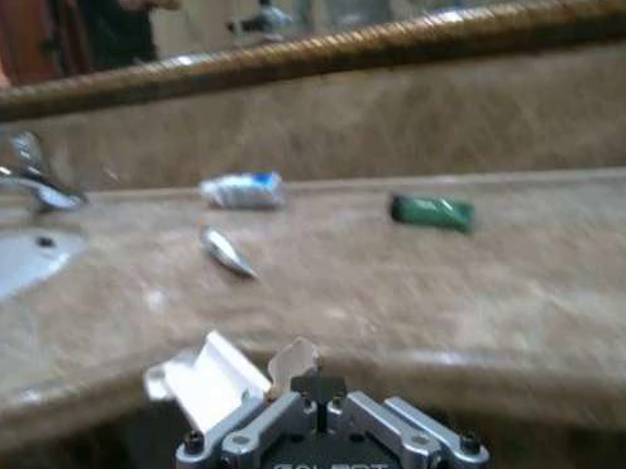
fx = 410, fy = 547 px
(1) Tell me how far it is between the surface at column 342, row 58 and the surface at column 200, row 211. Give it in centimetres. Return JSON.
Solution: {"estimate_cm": 28.8}
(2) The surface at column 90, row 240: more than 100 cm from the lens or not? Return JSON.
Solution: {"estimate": false}
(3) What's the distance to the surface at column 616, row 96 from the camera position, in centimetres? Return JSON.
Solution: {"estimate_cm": 56.2}
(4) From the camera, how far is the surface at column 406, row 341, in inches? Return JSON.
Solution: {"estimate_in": 13.1}
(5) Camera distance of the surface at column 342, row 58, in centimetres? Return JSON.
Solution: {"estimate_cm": 64.1}
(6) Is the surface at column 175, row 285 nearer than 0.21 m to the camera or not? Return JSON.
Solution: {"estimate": false}
